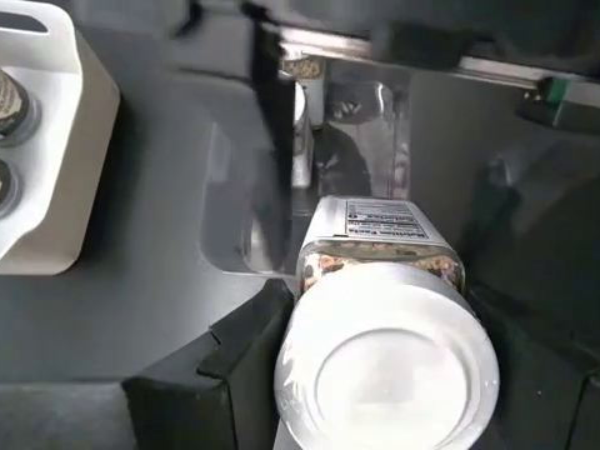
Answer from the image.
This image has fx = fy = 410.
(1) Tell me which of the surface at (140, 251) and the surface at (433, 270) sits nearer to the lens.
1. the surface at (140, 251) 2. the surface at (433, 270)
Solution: 2
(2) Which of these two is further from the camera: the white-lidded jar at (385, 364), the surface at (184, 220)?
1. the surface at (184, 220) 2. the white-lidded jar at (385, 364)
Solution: 1
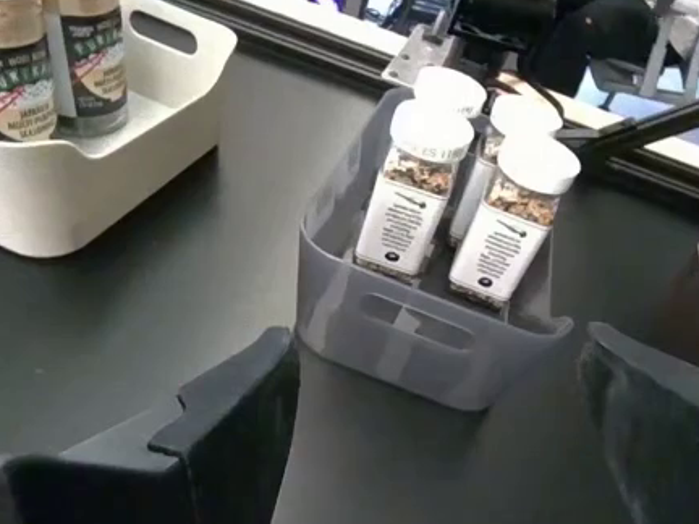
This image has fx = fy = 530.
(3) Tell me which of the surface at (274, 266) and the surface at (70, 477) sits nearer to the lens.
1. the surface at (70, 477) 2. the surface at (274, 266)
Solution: 1
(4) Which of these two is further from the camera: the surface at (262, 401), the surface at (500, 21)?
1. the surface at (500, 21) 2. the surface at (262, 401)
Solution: 1
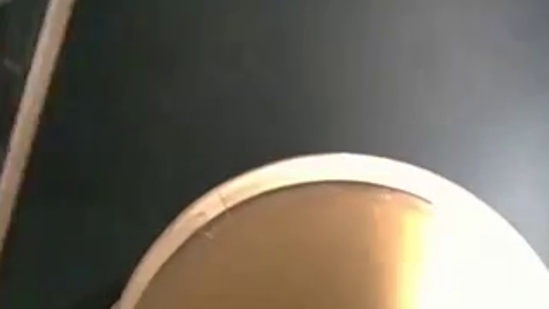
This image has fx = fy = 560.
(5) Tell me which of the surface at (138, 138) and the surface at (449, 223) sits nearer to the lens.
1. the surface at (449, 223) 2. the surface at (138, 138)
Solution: 1
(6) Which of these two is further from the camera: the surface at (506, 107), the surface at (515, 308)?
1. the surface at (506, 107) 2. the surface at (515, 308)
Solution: 1
